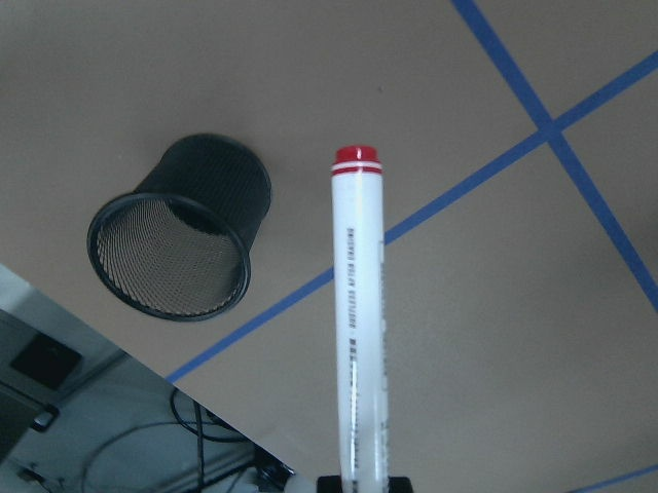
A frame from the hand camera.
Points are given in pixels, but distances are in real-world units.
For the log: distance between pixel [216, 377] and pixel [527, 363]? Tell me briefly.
It comes to 0.295 meters.
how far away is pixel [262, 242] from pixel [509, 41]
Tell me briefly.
Estimated: 0.222 meters.
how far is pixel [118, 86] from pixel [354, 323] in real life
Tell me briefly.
My estimate is 0.275 meters.
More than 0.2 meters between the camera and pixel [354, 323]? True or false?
False
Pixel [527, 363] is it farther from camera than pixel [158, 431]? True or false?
False
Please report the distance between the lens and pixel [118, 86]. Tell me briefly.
Roughly 0.319 meters.
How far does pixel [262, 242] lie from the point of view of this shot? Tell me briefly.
0.381 meters.
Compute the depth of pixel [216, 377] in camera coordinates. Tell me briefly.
Maybe 0.471 meters.
